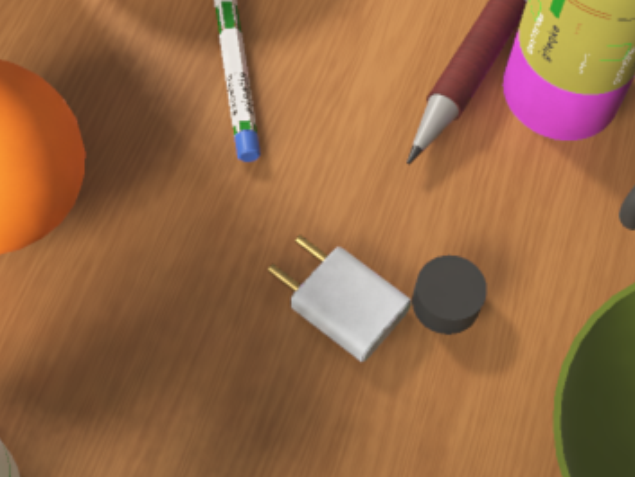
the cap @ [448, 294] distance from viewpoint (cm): 49.3
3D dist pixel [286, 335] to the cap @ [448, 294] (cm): 7.4
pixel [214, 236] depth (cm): 52.1
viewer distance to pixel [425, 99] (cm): 55.9
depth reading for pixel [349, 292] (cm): 49.4
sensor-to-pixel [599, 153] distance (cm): 54.9
